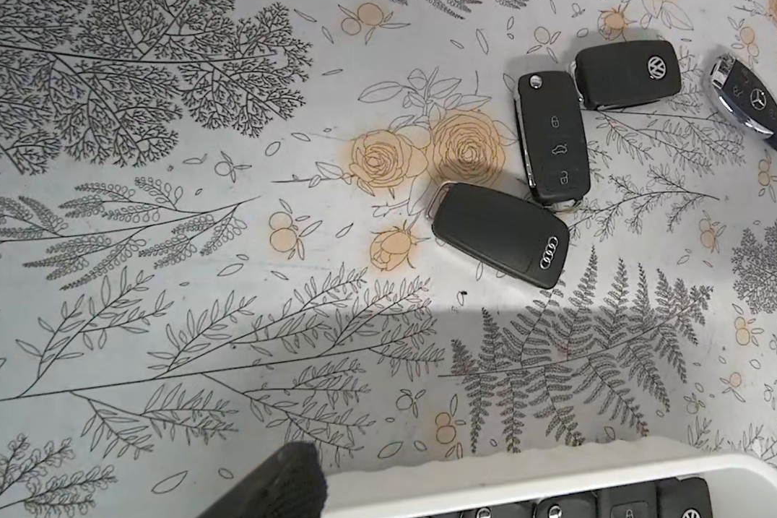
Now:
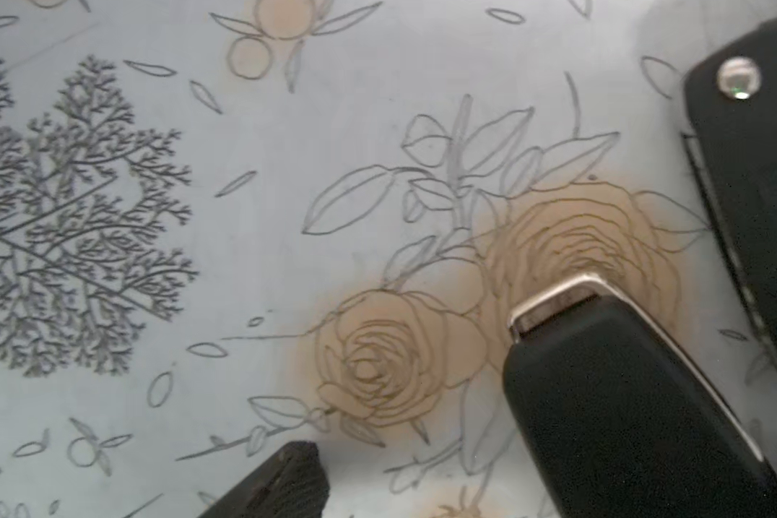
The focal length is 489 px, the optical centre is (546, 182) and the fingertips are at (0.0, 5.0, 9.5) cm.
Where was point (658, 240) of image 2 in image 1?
[499, 140]
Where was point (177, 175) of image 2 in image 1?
[306, 60]
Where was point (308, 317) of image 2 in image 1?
[352, 133]
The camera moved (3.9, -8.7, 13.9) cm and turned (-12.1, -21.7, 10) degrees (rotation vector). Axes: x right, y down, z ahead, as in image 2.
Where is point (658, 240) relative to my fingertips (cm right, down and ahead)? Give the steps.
Same point in image 1: (499, 140)
Lens distortion: small
With the camera's turn undone = (499, 140) rotated by (12.1, 21.7, -10) degrees = (673, 21)
Disparity in y = 21 - 240 = -219 px
Pixels from centre = 21 - 182 = -161 px
Depth = (focal length * move down - pixels from centre * move ahead) / disparity = (489 * (-8.7) - (-161) * 13.9) / (-219) = (-4254.3 - (-2237.9)) / (-219) = -2016.4 / (-219) = 9.2 cm
Right of the camera = (x - centre x) * depth / focal length = (658 - 546) * 9.2 / 489 = 2.1 cm
Down from the camera = (y - centre y) * depth / focal length = (240 - 182) * 9.2 / 489 = 1.1 cm
Offset = (right, down, depth) - fingertips = (2.1, 1.1, 9.2) - (0.0, 5.0, 9.5) = (2.1, -3.9, -0.3) cm
Would the fingertips close on that exact spot? no
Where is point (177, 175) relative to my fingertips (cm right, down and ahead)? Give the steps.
Same point in image 1: (306, 60)
Lens distortion: small
With the camera's turn undone = (306, 60) rotated by (12.1, 21.7, -10) degrees = (475, -10)
Disparity in x = 475 - 177 = 298 px
Pixels from centre = 475 - 546 = -71 px
Depth = (focal length * move right - pixels from centre * move ahead) / disparity = (489 * 3.9 - (-71) * 13.9) / 298 = (1907.1 - (-986.9)) / 298 = 2894 / 298 = 9.7 cm
Right of the camera = (x - centre x) * depth / focal length = (177 - 546) * 9.7 / 489 = -7.3 cm
Down from the camera = (y - centre y) * depth / focal length = (175 - 182) * 9.7 / 489 = -0.1 cm
Offset = (right, down, depth) - fingertips = (-7.3, -0.1, 9.7) - (0.0, 5.0, 9.5) = (-7.3, -5.1, 0.2) cm
Would the fingertips close on that exact spot? no
